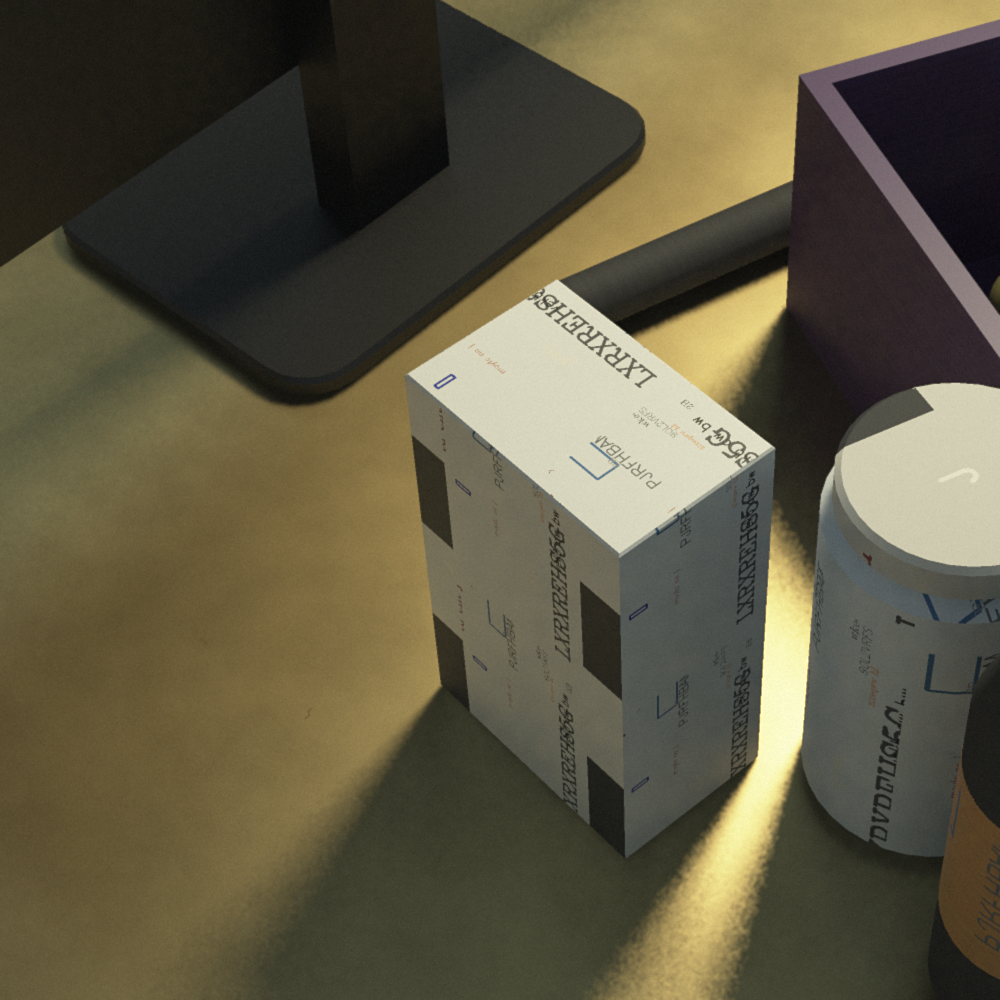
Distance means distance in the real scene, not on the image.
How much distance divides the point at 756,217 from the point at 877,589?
305 mm

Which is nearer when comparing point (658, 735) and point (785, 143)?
point (658, 735)

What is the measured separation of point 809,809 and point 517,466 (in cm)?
18.8

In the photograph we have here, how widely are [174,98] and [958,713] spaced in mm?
392

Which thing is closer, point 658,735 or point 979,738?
point 979,738

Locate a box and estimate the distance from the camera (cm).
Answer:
(594,560), 69.4 cm

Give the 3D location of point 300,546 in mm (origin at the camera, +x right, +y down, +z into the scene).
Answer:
(-76, 18, 900)

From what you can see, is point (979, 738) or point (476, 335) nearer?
point (979, 738)

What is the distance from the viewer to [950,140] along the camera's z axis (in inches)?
36.26

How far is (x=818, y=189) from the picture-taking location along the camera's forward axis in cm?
89.6

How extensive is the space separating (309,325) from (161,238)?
0.086 metres

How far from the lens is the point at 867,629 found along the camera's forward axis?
2.346 feet

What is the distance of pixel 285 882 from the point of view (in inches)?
31.59

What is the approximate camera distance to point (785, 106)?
3.456 ft

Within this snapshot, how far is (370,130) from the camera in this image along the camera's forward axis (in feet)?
3.180

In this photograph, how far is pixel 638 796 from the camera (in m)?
0.779

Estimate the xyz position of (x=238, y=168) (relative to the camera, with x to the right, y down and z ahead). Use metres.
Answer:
(-0.114, -0.144, 1.030)

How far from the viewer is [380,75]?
95.6 cm
